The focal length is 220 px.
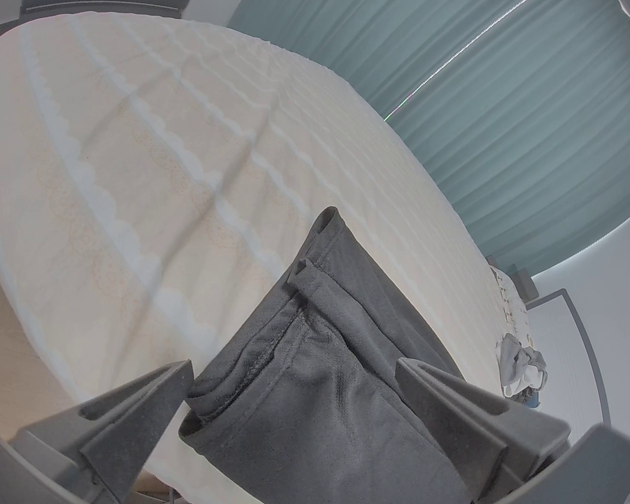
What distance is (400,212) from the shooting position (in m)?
0.414

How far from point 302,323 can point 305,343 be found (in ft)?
0.046

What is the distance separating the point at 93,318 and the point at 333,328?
0.481 ft

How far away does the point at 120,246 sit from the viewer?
9.4 centimetres

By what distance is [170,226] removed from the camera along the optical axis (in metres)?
0.120

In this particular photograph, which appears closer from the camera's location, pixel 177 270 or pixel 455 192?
pixel 177 270

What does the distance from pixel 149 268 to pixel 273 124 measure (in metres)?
0.244

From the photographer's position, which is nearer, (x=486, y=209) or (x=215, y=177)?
(x=215, y=177)

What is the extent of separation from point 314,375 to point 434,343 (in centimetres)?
19.2

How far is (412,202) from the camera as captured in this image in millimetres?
519

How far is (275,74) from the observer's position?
0.388 m

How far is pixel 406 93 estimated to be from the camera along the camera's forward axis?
1280 mm

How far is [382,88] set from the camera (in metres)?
1.323

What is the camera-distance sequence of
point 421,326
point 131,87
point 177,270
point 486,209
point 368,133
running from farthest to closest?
point 486,209 → point 368,133 → point 421,326 → point 131,87 → point 177,270

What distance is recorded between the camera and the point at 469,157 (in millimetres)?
1315

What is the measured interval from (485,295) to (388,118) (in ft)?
4.305

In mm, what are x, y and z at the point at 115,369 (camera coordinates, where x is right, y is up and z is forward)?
(-91, -55, 70)

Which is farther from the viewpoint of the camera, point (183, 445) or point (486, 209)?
point (486, 209)

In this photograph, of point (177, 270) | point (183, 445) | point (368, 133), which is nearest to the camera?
point (183, 445)

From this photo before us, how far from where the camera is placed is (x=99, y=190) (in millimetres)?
95

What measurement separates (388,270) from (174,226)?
24.1cm

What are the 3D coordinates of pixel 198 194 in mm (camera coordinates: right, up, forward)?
(-83, 42, 144)

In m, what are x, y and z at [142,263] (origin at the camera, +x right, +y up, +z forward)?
(-0.094, -0.006, 0.099)
